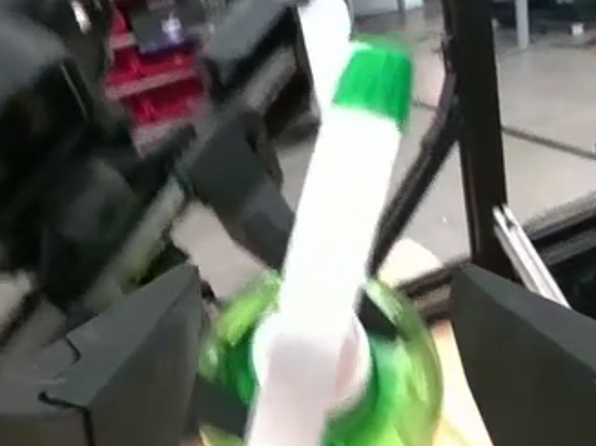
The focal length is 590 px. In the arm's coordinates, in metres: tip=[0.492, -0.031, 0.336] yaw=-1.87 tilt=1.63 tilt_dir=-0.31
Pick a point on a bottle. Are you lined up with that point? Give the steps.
Bottle: pixel (367, 435)
Going straight down, the gripper lands at: (331, 297)
Error right in the picture ≈ 0.001 m
Error up in the picture ≈ 0.038 m, after correcting for the viewing angle (in raw pixels, the point is below the landing spot)
Picture right, in the arm's axes = (cos(yaw), sin(yaw)) = (cos(-1.87), sin(-1.87)) = (-0.295, -0.956)
Picture up, in the arm's axes = (-sin(yaw), cos(yaw)) = (0.956, -0.295)
Move = error right × picture right + error up × picture up = 0.001 × (-0.295, -0.956) + 0.038 × (0.956, -0.295) = (0.036, -0.012) m
Goal = tip + move = (0.492, -0.031) + (0.036, -0.012) = (0.528, -0.043) m
Distance to move = √(0.036² + (-0.012)²) = 0.038 m
Lined up (within 0.02 m)? 0.038 ≥ 0.02, so no
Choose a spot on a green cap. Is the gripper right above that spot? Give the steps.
Green cap: pixel (374, 88)
Going straight down, the gripper lands at: (331, 297)
Error right in the picture ≈ 0.016 m
Error up in the picture ≈ 0.009 m
Picture right, in the arm's axes = (cos(yaw), sin(yaw)) = (cos(-1.87), sin(-1.87)) = (-0.295, -0.956)
Picture up, in the arm's axes = (-sin(yaw), cos(yaw)) = (0.956, -0.295)
Move = error right × picture right + error up × picture up = 0.016 × (-0.295, -0.956) + 0.009 × (0.956, -0.295) = (0.004, -0.018) m
Goal = tip + move = (0.492, -0.031) + (0.004, -0.018) = (0.496, -0.049) m
Distance to move = √(0.004² + (-0.018)²) = 0.018 m
Lined up (within 0.02 m)? 0.018 < 0.02, so yes
